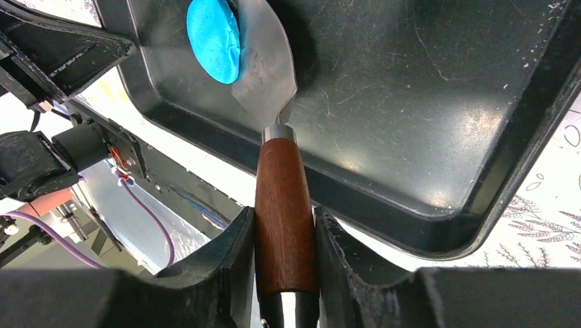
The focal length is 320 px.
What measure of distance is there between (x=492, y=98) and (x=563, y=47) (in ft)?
0.106

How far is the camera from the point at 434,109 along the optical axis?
172 mm

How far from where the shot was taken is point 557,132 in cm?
14.4

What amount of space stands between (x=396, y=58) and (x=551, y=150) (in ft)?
0.281

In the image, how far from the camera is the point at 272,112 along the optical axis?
0.230 meters

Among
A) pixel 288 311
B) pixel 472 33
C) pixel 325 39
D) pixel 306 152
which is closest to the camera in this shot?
pixel 288 311

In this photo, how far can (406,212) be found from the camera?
218mm

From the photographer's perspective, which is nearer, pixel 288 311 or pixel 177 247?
pixel 288 311

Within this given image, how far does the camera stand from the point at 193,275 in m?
0.068

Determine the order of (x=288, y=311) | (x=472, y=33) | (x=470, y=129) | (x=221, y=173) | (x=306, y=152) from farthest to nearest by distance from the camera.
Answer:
(x=221, y=173)
(x=306, y=152)
(x=470, y=129)
(x=472, y=33)
(x=288, y=311)

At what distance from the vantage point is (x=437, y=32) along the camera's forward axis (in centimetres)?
15.2

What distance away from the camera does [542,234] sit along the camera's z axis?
171mm

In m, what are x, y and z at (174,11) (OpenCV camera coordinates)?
(-0.094, -0.124, 0.257)

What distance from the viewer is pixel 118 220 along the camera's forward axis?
0.798 m

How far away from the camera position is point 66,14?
1.234 ft

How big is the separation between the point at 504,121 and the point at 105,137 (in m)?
0.509

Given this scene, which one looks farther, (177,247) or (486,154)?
(177,247)

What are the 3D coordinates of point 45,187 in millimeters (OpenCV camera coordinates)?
(-330, 32, 419)

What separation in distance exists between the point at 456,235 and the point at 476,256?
1.33 inches

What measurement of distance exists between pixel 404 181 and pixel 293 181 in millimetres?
102

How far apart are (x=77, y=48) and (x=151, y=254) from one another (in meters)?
0.606

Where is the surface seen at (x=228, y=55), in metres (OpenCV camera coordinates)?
(-0.045, -0.079, 0.231)

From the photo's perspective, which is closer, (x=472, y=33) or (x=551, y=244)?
(x=472, y=33)
